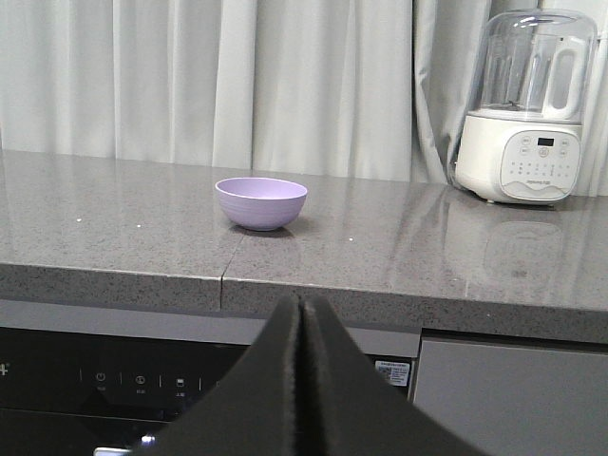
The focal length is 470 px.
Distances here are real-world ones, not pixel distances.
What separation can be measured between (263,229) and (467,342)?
0.986 feet

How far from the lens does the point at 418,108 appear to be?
109.3cm

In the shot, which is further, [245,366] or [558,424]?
[558,424]

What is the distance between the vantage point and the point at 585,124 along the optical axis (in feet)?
3.528

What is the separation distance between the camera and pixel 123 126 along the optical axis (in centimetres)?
112.4

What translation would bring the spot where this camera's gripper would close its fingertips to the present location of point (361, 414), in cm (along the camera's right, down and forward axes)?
(0.8, -0.1, -5.1)

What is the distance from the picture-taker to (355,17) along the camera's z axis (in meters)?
1.068

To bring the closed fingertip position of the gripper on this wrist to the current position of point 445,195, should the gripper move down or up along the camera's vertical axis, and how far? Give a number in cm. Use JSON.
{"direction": "up", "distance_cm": 6.8}

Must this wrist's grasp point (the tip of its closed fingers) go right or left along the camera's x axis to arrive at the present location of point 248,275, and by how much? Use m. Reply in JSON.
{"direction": "left", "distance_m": 0.062}

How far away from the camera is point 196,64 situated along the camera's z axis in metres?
1.088

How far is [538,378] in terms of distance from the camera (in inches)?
21.57

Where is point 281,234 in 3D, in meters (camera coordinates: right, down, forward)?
(-0.032, 0.030, 0.678)

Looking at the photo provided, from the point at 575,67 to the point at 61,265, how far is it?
36.01 inches

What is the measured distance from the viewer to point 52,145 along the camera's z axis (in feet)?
3.809

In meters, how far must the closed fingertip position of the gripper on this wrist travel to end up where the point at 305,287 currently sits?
0.399

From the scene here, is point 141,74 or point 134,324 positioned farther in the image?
point 141,74

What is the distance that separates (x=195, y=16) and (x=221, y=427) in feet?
3.678

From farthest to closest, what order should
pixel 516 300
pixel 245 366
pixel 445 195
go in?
1. pixel 445 195
2. pixel 516 300
3. pixel 245 366

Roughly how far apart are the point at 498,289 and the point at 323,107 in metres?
0.675

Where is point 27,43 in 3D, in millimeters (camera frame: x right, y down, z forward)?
(-633, -389, 1095)

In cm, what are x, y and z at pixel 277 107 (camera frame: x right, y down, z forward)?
(-6.2, -24.8, 112.0)

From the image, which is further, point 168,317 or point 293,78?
point 293,78

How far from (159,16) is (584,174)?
3.391 ft

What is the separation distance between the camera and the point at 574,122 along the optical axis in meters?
0.913

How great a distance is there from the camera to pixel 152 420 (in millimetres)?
589

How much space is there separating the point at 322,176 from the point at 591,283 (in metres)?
0.646

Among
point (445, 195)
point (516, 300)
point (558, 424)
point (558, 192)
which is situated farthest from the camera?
point (445, 195)
